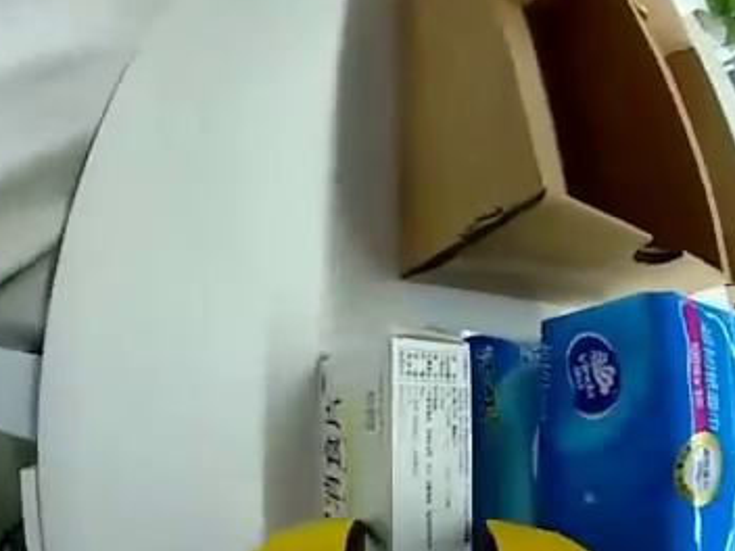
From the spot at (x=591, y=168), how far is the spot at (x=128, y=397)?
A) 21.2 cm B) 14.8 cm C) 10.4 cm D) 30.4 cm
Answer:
D)
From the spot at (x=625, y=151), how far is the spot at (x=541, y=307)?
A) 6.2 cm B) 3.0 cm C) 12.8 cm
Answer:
C)
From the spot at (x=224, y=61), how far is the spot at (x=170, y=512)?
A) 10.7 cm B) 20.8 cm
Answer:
B)
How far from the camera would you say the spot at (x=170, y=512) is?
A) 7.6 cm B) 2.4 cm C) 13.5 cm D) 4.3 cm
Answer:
C)
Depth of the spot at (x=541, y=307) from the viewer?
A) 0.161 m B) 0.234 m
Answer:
B)
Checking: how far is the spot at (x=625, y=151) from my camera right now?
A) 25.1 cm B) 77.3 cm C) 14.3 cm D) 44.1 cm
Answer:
A)
